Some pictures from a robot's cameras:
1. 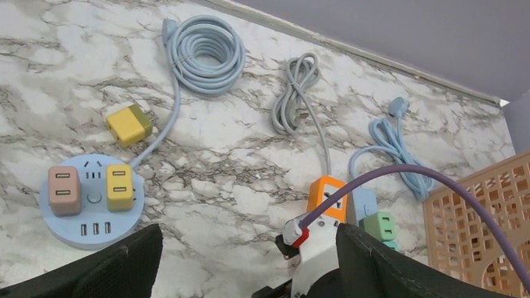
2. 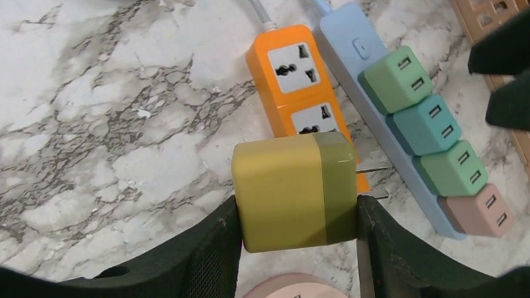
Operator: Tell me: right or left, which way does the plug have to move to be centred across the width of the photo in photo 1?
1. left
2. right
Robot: 2. right
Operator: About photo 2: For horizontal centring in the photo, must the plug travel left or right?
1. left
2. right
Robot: 1. left
